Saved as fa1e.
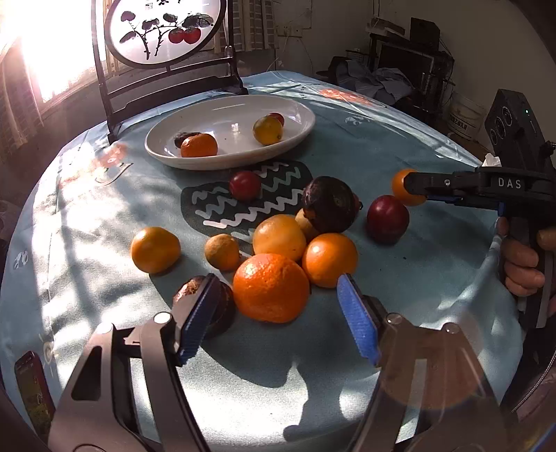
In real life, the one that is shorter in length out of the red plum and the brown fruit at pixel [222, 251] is the brown fruit.
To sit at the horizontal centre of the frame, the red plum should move left.
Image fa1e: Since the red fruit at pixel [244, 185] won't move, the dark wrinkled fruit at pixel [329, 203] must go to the left in the image to meet it.
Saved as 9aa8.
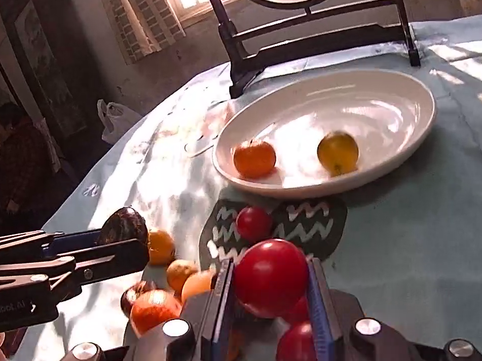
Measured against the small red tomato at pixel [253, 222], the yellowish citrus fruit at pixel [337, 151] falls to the right in the image.
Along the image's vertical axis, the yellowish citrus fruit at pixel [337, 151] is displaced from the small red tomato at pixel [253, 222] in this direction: up.
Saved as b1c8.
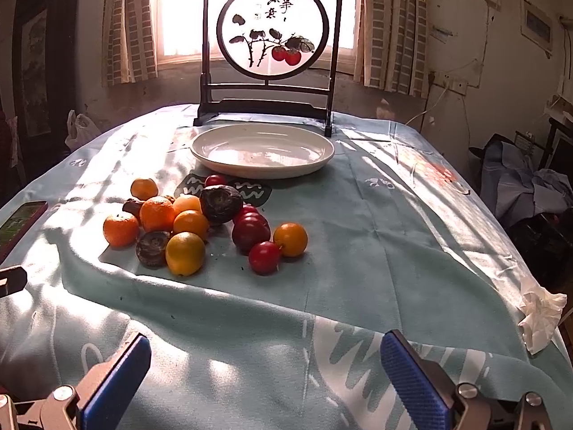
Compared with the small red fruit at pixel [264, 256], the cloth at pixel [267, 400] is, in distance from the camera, closer.
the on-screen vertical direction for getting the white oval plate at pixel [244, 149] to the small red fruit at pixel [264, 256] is down
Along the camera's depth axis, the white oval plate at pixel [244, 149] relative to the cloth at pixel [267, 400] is farther.
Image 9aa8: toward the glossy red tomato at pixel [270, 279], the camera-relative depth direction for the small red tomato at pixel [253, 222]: closer
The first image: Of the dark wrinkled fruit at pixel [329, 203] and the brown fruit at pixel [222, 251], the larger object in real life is the dark wrinkled fruit.
